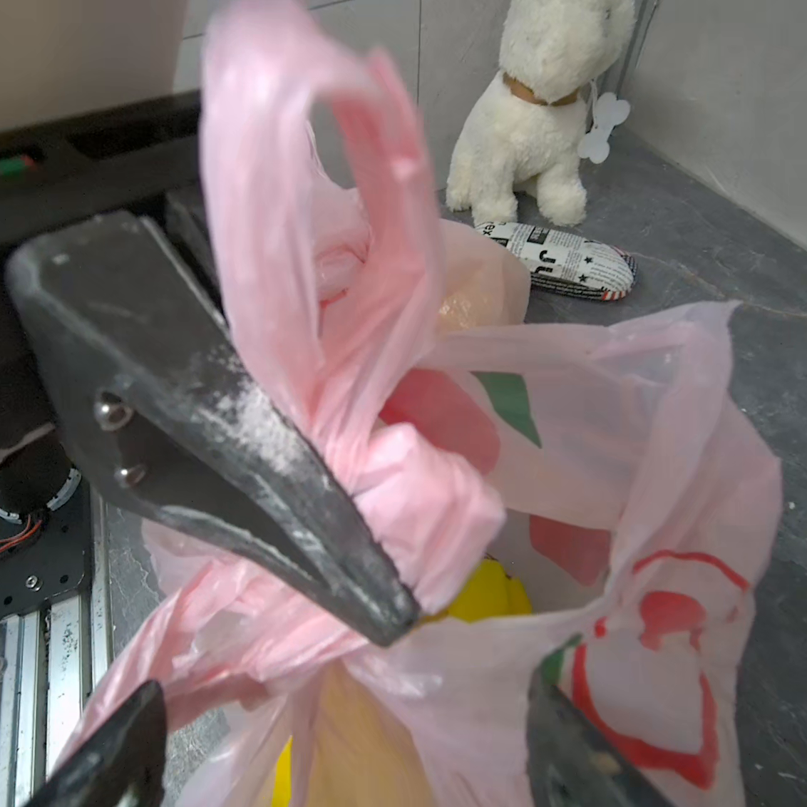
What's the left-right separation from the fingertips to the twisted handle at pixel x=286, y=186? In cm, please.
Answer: left: 0.9
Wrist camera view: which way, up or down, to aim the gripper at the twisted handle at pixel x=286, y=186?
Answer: up
